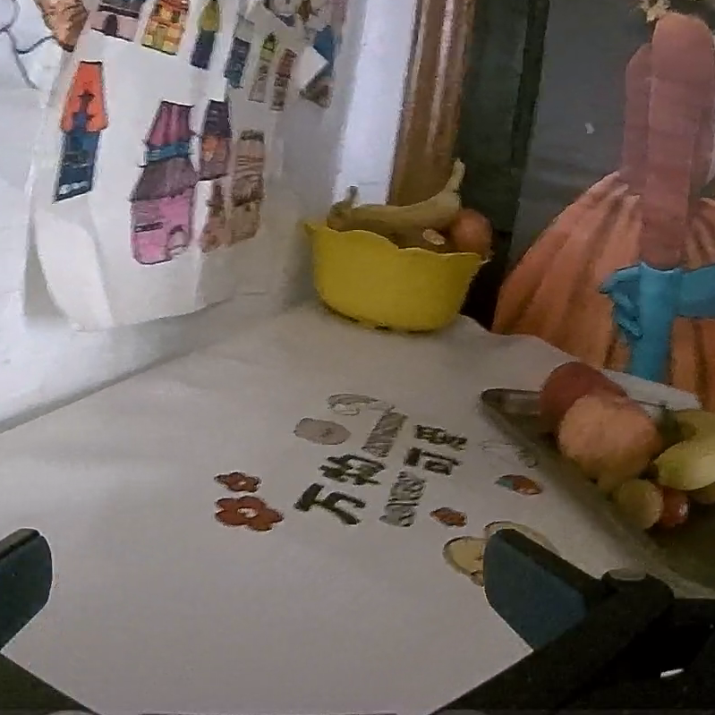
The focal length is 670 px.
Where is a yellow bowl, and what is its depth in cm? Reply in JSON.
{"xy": [411, 288], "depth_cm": 68.1}
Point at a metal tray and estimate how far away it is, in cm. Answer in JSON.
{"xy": [714, 550], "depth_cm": 31.6}
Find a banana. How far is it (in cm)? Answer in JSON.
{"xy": [709, 446], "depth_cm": 34.0}
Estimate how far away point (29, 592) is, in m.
0.12
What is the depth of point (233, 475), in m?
0.34
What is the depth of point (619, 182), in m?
0.92
